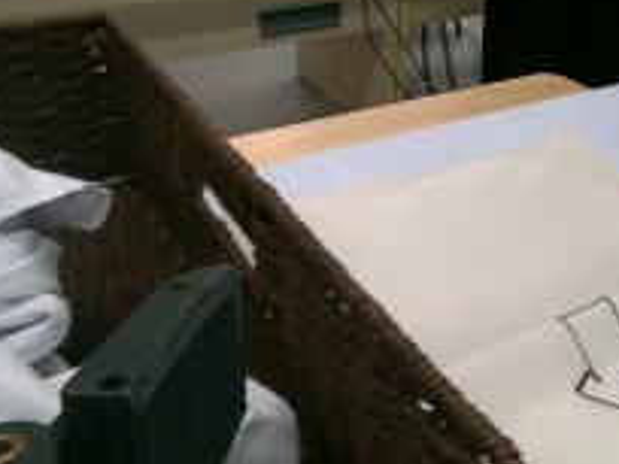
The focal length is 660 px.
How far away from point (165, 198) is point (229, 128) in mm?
1542

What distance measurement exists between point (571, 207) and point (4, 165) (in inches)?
13.59

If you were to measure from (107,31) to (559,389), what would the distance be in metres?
0.326

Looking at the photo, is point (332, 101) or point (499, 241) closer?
point (499, 241)

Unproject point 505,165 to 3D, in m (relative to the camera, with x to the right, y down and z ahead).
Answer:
(0.148, -0.051, 0.487)

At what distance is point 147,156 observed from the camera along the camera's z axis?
0.400 m

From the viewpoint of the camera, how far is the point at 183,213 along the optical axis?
0.360 m

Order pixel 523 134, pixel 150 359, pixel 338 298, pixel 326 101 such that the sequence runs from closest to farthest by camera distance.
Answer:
1. pixel 150 359
2. pixel 338 298
3. pixel 523 134
4. pixel 326 101

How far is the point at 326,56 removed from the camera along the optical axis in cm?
200.0

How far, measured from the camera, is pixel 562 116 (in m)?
0.573

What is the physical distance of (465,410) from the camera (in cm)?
16.0

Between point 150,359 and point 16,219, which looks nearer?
point 150,359

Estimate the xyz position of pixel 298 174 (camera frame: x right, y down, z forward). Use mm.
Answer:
(-6, -42, 493)

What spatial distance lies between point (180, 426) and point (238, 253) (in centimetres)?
22.4

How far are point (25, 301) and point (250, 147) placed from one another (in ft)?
1.059

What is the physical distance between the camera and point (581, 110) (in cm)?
58.5

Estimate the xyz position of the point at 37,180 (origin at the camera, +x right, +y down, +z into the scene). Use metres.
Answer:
(-0.106, -0.020, 0.275)

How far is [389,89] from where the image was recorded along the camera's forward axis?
1.807m

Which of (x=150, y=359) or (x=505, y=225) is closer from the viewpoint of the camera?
(x=150, y=359)

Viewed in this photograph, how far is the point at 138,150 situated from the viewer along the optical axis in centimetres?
41.8

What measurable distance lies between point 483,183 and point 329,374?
0.905ft

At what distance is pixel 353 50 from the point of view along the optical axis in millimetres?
1842

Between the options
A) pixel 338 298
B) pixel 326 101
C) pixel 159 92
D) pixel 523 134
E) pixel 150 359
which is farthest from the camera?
pixel 326 101
